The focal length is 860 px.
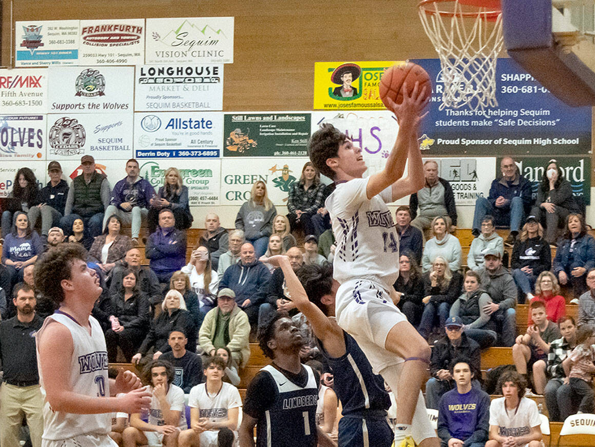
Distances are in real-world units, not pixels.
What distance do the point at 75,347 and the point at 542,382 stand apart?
7078mm

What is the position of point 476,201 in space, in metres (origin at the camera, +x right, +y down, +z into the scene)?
(2.83, -0.35, 13.55)

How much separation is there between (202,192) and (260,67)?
8.22ft

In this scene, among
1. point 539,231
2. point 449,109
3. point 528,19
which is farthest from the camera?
point 449,109

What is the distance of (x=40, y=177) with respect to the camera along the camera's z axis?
15530 mm

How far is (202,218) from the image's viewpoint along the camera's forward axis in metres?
15.0

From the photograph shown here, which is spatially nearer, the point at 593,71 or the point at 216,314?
the point at 593,71

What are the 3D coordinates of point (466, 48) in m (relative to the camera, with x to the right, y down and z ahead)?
(1.76, -1.83, 8.99)

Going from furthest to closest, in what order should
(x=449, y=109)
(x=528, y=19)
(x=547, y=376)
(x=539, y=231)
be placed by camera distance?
(x=449, y=109)
(x=539, y=231)
(x=547, y=376)
(x=528, y=19)

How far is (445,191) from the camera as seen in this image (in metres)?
13.3

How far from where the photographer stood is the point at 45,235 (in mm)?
13702

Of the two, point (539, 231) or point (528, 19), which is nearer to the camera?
point (528, 19)

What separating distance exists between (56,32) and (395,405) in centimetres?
1007

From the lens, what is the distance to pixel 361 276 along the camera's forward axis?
478cm

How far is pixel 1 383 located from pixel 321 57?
321 inches

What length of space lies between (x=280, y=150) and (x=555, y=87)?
10792 millimetres

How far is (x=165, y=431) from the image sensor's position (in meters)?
8.87

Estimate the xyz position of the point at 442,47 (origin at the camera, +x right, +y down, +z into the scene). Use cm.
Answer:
(158, -192, 939)

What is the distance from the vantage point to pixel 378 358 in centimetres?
468

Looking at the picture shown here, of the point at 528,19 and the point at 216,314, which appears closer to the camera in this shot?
the point at 528,19

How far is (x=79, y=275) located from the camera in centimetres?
420

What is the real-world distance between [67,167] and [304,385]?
37.6 ft

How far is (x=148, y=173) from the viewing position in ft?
49.9
